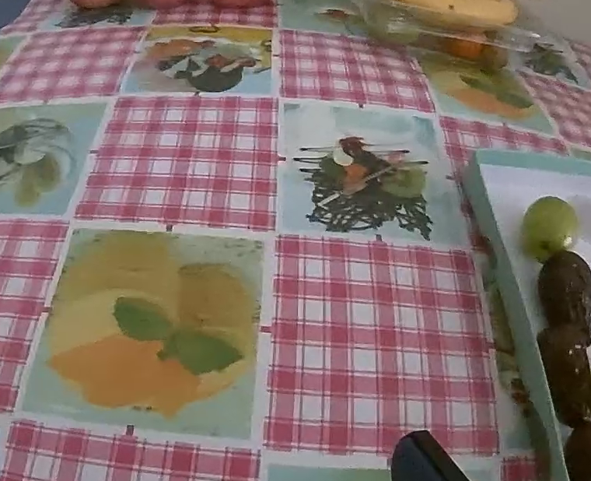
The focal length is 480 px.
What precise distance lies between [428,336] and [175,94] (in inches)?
9.86

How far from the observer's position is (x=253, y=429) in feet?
0.685

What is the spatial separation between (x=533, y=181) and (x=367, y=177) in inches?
5.16

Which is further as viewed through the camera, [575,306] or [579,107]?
[579,107]

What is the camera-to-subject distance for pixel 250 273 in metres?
0.261

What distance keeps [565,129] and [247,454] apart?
0.380 meters

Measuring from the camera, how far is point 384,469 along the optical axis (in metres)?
0.204

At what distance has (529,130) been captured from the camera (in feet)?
1.203

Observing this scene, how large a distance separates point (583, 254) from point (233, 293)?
247 millimetres

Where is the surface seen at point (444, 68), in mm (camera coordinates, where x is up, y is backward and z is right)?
(158, -410, 143)

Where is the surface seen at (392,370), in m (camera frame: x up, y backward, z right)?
(-0.064, -0.236, 0.051)

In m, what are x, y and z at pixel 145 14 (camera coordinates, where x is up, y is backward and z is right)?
(0.239, -0.441, -0.143)

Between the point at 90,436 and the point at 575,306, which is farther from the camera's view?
the point at 575,306

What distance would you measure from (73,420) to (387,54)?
1.279ft

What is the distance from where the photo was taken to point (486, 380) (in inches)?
9.37

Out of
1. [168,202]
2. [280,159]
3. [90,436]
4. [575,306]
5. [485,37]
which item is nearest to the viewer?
[90,436]

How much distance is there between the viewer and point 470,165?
0.303 metres

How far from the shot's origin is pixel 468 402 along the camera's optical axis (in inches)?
9.04

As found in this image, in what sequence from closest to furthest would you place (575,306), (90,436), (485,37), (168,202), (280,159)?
(90,436)
(575,306)
(168,202)
(280,159)
(485,37)

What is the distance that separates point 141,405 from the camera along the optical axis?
0.208m

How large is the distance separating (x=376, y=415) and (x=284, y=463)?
0.051 metres

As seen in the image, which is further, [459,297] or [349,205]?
[349,205]

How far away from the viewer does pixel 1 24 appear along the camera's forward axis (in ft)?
1.425
